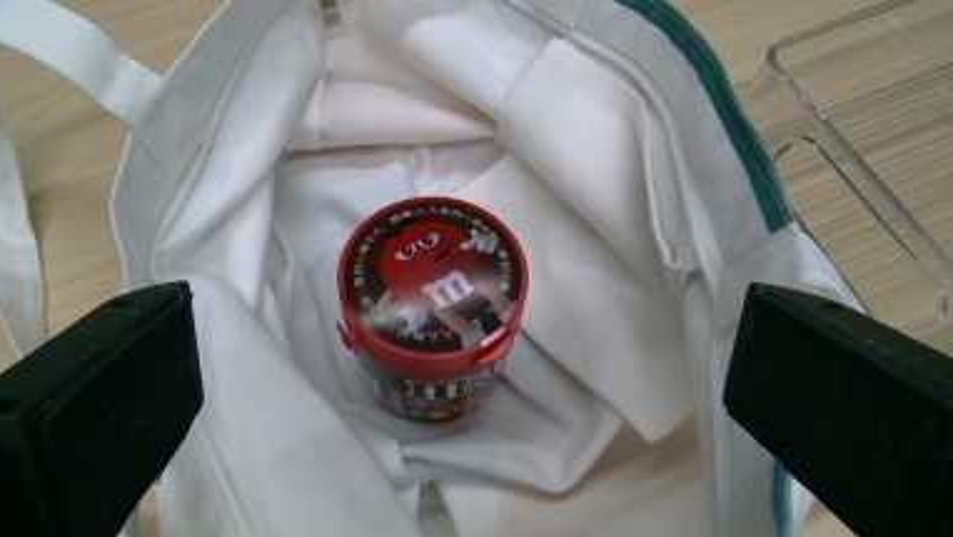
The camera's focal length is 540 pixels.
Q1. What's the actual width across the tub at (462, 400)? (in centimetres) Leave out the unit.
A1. 5.8

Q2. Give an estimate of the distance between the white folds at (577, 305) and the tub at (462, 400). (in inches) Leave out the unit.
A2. 3.1

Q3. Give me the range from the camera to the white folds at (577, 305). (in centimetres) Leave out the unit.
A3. 24.7

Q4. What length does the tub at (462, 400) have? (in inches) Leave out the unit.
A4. 3.4

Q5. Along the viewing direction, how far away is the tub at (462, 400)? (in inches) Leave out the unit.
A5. 7.9

